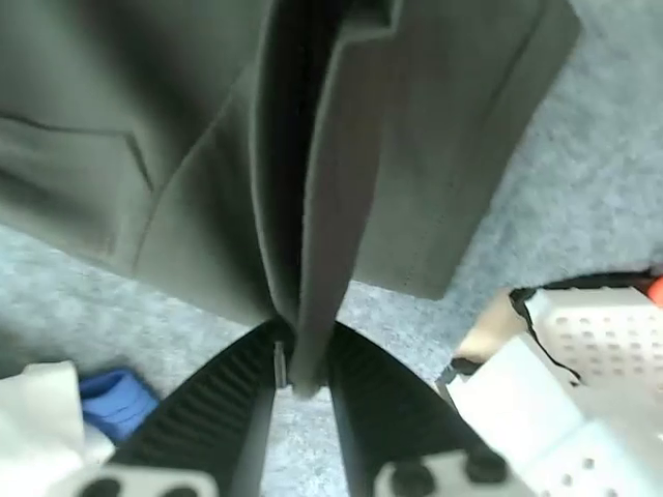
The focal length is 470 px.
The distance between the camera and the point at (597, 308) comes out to 202 millimeters.
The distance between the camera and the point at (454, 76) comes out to 160 millimeters.
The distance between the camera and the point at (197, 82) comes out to 148 millimeters.
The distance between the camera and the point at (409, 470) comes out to 74 millimeters.
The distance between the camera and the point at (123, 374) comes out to 193 millimeters.
